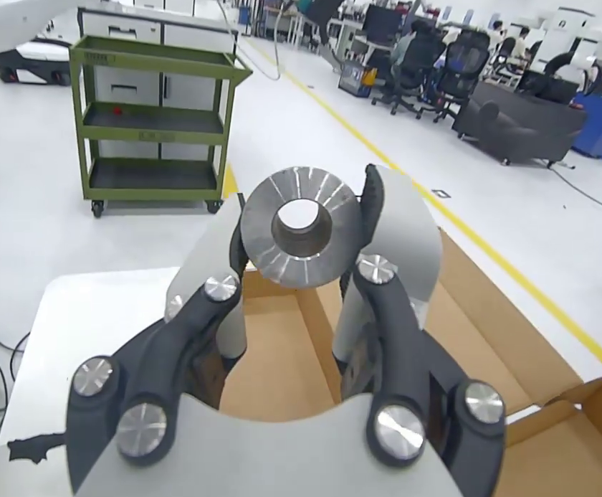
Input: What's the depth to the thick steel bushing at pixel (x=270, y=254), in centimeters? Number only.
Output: 11.6
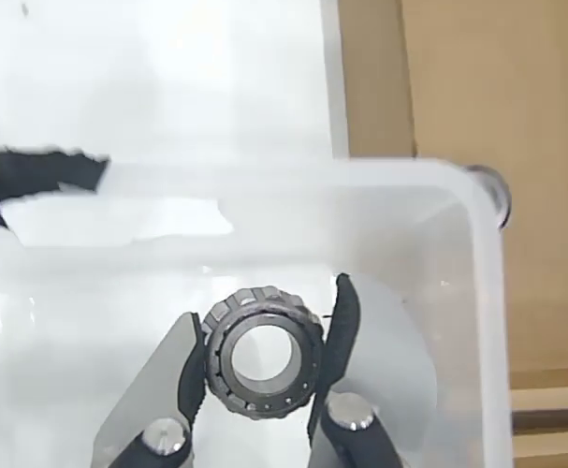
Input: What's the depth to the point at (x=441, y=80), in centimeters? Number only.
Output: 26.5
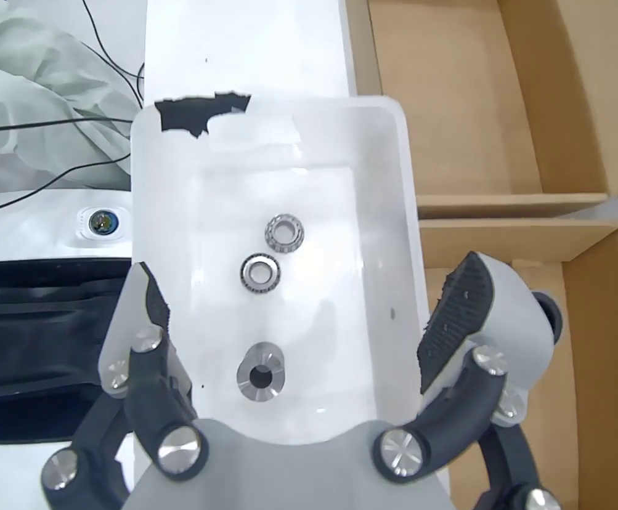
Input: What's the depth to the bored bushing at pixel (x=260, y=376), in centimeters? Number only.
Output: 23.0
